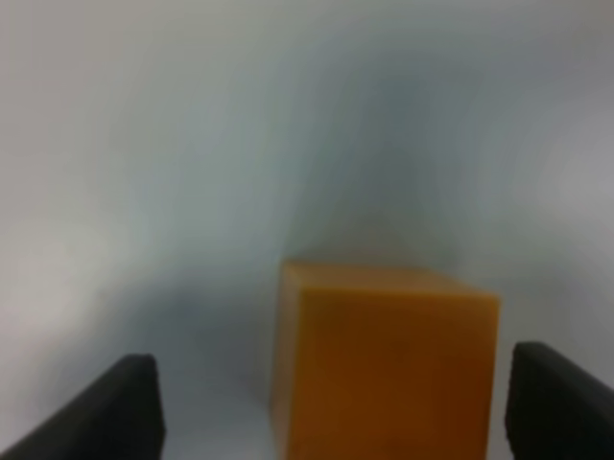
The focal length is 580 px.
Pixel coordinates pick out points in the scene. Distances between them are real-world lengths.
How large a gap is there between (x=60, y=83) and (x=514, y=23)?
4.57 inches

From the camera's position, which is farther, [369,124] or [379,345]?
[369,124]

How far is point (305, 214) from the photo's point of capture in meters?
0.150

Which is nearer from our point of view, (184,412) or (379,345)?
(379,345)

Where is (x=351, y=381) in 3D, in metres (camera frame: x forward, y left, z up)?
(0.114, -0.008, -0.029)

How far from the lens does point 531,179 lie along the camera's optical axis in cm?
15.9

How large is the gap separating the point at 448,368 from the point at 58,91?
0.109 m

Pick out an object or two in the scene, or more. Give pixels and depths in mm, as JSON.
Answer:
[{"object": "orange cube", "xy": [384, 364], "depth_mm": 114}]

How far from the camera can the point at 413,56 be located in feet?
0.500

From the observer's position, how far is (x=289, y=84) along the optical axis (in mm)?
148

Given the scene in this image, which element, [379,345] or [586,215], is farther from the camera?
[586,215]

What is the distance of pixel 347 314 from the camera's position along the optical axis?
11.3cm

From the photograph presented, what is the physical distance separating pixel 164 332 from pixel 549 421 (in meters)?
0.089

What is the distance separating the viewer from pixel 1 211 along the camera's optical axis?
139 millimetres

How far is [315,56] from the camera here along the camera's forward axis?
149 mm

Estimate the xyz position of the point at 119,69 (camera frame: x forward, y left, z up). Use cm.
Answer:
(14.2, 4.6, 3.9)

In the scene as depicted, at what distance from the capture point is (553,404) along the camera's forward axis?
116 mm

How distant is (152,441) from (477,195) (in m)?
0.100
